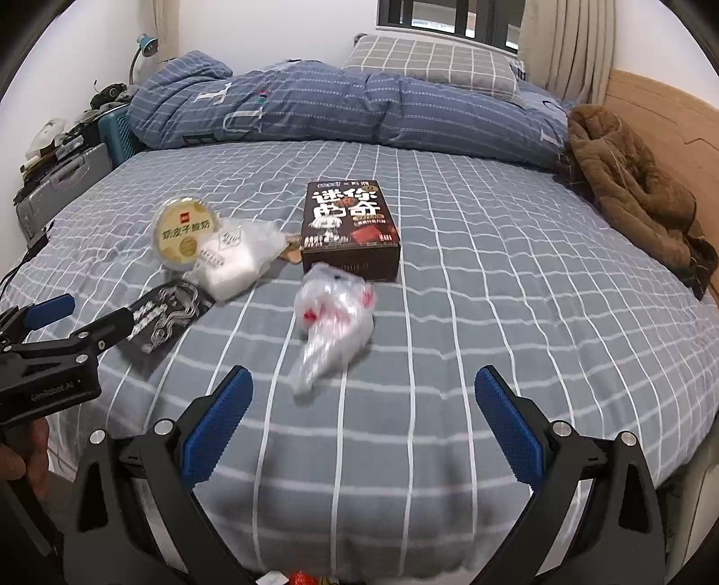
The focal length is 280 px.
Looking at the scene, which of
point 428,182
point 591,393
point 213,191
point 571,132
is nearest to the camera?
point 591,393

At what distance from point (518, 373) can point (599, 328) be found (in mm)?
154

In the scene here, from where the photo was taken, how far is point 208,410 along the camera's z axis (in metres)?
0.074

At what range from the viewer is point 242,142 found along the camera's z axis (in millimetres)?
724

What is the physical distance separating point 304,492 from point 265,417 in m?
0.056

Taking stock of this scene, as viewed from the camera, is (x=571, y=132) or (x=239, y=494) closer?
(x=239, y=494)

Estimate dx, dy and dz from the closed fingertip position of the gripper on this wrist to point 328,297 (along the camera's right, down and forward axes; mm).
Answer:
(-27, -34, 59)

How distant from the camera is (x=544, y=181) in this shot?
0.663 meters

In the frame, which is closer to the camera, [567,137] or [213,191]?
[213,191]

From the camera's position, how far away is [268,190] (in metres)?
0.435

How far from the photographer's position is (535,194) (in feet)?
1.798

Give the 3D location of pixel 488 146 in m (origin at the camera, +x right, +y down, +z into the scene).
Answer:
(0.359, -0.429, 0.672)

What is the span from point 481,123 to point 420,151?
20.4 cm

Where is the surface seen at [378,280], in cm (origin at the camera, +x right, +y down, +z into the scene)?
(1.2, -1.3, 26.8)

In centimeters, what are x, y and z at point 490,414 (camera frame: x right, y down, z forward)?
(4.8, 4.7, 9.2)

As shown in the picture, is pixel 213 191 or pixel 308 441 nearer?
pixel 308 441

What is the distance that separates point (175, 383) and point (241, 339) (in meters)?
0.069

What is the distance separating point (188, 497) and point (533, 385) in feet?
0.785

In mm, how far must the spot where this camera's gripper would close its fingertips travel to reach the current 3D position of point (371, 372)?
71

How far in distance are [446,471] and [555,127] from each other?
1006mm

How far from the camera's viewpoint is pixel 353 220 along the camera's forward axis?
0.865ft

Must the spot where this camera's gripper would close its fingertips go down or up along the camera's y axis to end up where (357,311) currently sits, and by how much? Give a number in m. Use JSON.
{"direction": "up", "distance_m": 0.024}

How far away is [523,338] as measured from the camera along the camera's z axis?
0.758 ft

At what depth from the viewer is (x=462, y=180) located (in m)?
0.545

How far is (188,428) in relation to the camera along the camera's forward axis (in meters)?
0.063

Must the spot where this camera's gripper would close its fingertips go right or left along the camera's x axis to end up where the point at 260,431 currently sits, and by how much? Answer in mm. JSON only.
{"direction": "left", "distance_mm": 69}

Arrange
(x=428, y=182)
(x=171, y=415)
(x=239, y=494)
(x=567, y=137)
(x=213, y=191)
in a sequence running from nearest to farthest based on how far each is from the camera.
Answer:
(x=239, y=494)
(x=171, y=415)
(x=213, y=191)
(x=428, y=182)
(x=567, y=137)
